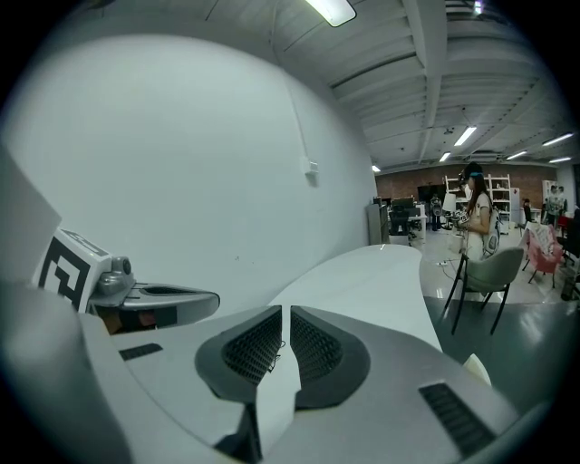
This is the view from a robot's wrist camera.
- point x=408, y=186 depth from viewpoint: 388 centimetres.
- point x=252, y=216 range from camera: 53 centimetres.
- point x=395, y=141 range from camera: 253 centimetres.
- camera range to point x=185, y=351: 4 centimetres.
- point x=362, y=157/point x=227, y=294 closer to camera: Point x=227, y=294.
- point-to-point distance point x=281, y=224–point x=362, y=157: 178 centimetres.
- point x=281, y=224 depth: 63 centimetres.
